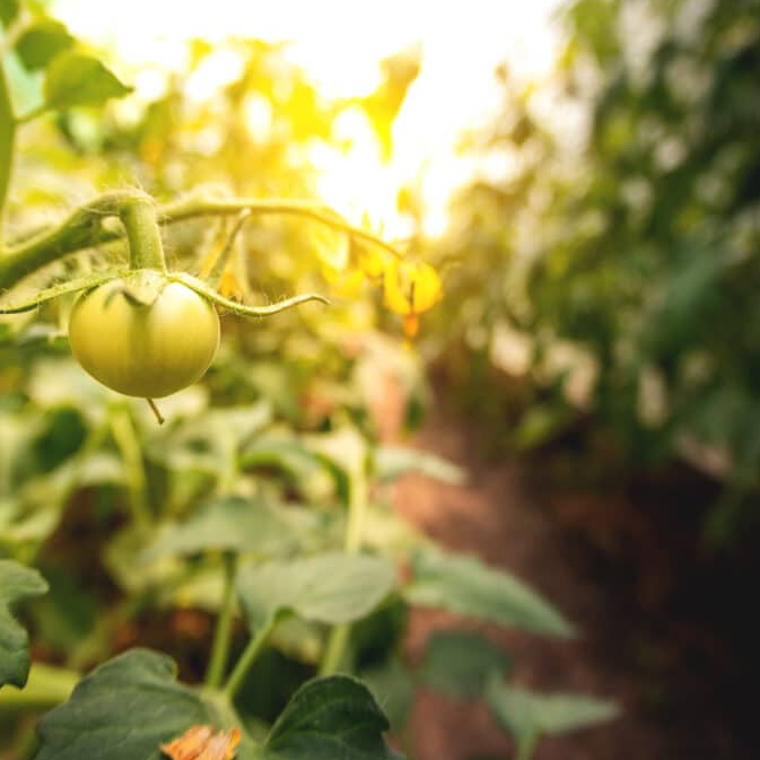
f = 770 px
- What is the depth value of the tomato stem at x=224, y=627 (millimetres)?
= 151
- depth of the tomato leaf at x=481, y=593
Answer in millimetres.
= 167
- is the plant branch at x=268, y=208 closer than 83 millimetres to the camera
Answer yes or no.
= no
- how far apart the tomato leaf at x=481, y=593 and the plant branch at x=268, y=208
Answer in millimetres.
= 95
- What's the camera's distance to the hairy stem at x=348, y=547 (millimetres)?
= 177
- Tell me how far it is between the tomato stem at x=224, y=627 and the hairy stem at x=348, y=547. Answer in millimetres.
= 36
